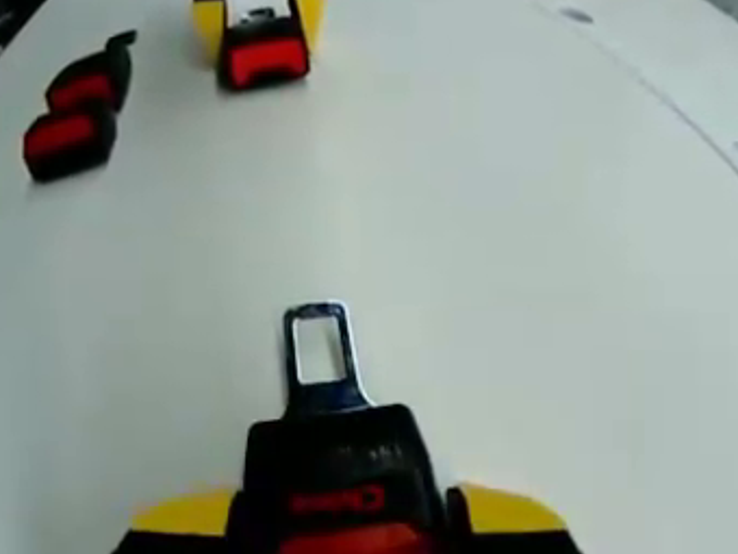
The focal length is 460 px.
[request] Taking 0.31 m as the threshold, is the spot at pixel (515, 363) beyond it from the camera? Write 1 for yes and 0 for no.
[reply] 0
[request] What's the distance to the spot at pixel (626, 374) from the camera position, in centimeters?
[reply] Estimated at 14.8 cm.
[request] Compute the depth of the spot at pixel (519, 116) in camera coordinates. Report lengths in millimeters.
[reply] It's roughly 243 mm from the lens.
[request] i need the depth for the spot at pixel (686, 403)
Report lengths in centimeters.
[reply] Maybe 14.0 cm.
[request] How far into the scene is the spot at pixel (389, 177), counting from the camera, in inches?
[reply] The spot at pixel (389, 177) sits about 8.1 in away.
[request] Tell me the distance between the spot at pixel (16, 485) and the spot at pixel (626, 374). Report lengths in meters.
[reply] I get 0.225 m.
